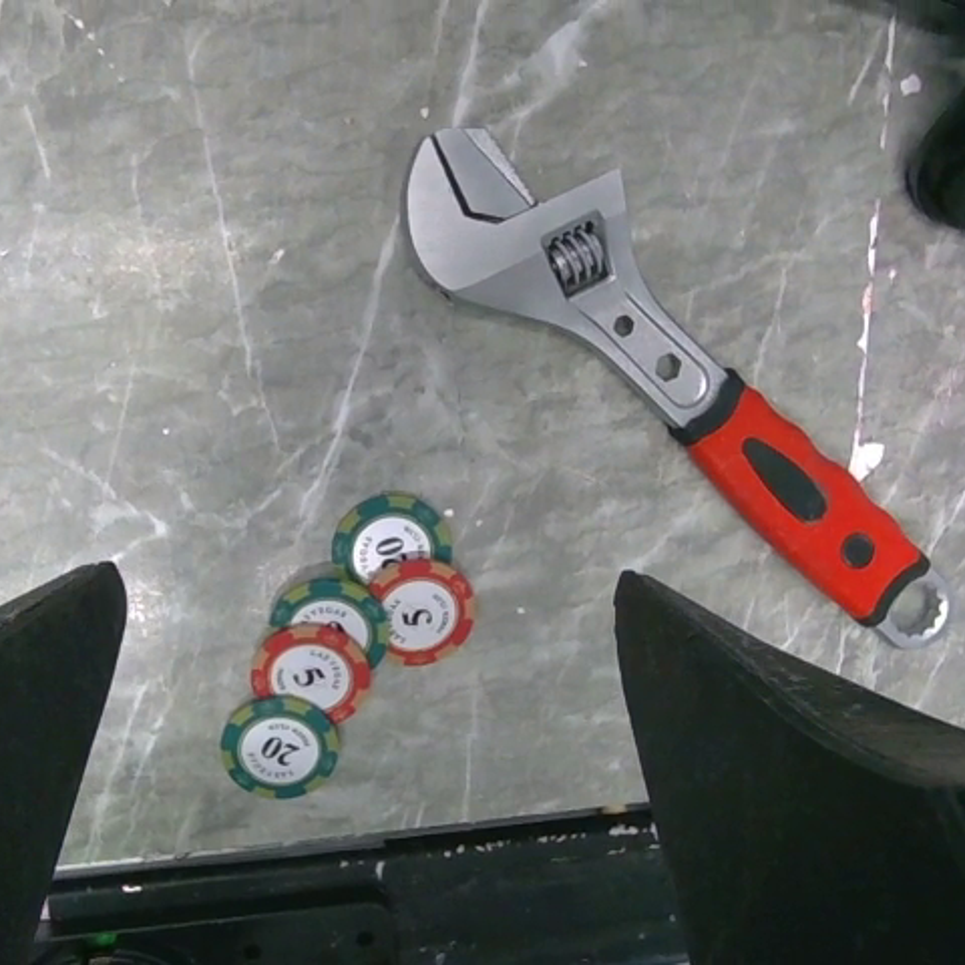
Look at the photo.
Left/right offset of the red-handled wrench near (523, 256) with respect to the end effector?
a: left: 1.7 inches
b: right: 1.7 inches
b
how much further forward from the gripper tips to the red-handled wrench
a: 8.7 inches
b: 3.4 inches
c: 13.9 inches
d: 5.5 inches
d
